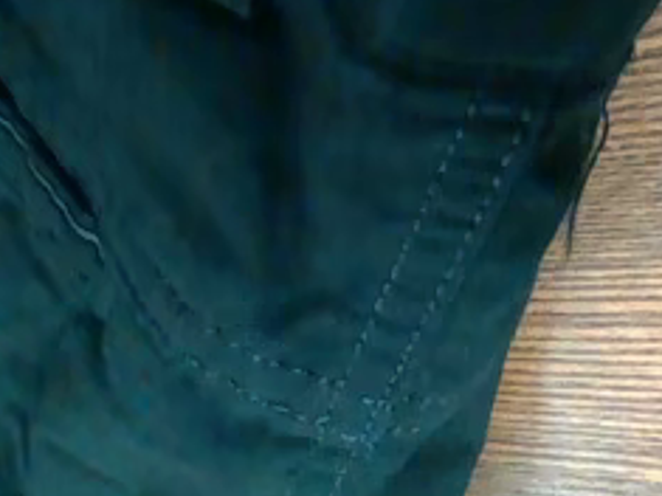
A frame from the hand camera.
[request] Checking: how far is the surface at x=590, y=418 from my camera right now (centimeters)?
[reply] Approximately 16.7 centimetres.
[request] Hey, which is nearer the camera, the surface at x=69, y=35 or the surface at x=49, y=390?
[reply] The surface at x=69, y=35.
[request] Estimate the true distance between the surface at x=342, y=494 and the surface at x=547, y=480. I need it in centimeters.
[reply] Approximately 4.1 centimetres.
[request] Please give distance of the surface at x=69, y=35 from the surface at x=178, y=252. I need it in centimeters.
[reply] Approximately 4.3 centimetres.
[request] what is distance of the surface at x=178, y=252 to the camera
I need it in centimeters.
[reply] Approximately 16.4 centimetres.
[request] How far do you reckon the surface at x=590, y=418 is from the surface at x=102, y=441 (centimeters)?
[reply] Approximately 10.4 centimetres.
